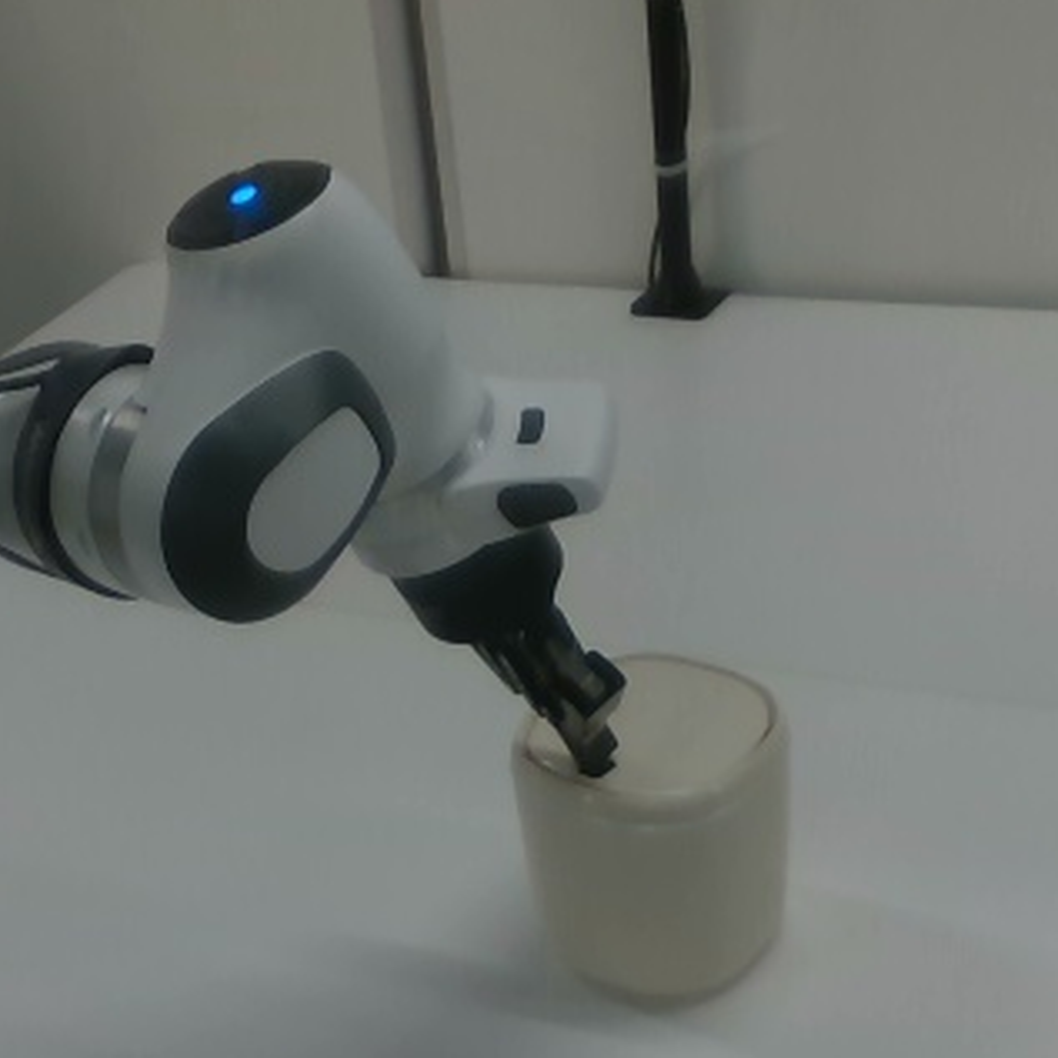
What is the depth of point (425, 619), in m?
0.913
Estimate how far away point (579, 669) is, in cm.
91.8
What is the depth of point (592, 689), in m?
0.915
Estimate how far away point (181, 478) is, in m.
0.752
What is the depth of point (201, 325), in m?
0.765
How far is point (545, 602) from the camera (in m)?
0.906
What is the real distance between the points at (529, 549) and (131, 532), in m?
0.201
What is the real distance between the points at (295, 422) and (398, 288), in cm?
7.9
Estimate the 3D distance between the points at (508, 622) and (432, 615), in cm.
3.4
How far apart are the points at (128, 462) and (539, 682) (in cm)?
26.1
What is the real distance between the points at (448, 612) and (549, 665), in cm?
5.5
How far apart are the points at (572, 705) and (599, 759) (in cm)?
8.5
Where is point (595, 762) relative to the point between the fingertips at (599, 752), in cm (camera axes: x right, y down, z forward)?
-0.3, 0.5, -1.6
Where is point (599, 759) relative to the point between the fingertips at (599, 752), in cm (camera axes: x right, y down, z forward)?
-0.2, 0.3, -1.8
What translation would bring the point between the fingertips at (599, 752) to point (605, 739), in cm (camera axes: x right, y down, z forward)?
0.1, -0.7, -2.1
